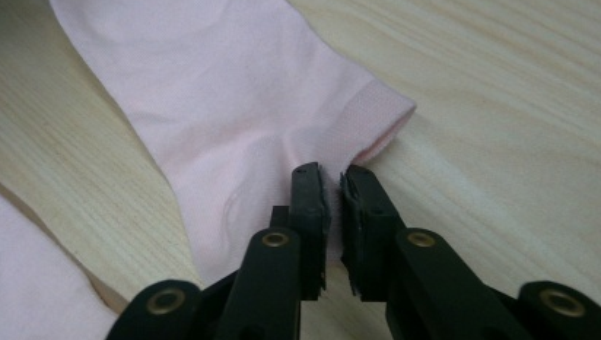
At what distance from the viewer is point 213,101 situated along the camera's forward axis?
0.355 ft

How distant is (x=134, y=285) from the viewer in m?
0.11

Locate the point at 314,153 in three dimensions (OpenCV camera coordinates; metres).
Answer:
(0.004, -0.005, 0.098)

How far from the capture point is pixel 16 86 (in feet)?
0.46

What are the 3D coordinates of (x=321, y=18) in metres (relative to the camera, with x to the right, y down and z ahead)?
(0.009, -0.065, 0.135)

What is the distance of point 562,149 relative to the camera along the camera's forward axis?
11.4cm

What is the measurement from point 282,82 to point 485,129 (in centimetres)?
7.8

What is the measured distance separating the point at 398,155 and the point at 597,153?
70mm

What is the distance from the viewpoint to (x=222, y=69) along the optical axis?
0.11m

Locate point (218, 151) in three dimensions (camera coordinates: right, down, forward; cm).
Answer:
(-2.7, -0.6, 10.4)

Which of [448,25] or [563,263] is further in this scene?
[448,25]

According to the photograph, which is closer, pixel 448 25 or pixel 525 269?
pixel 525 269

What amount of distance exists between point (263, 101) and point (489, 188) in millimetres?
86

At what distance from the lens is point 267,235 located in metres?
0.07

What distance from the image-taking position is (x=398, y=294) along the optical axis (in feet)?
0.22

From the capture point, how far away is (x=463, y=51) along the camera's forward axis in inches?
4.98

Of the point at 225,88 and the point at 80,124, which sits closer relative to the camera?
the point at 225,88

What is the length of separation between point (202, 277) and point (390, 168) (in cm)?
7.4

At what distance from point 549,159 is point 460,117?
1.35 inches

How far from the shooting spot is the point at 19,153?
0.430 ft

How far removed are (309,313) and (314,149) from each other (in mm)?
55
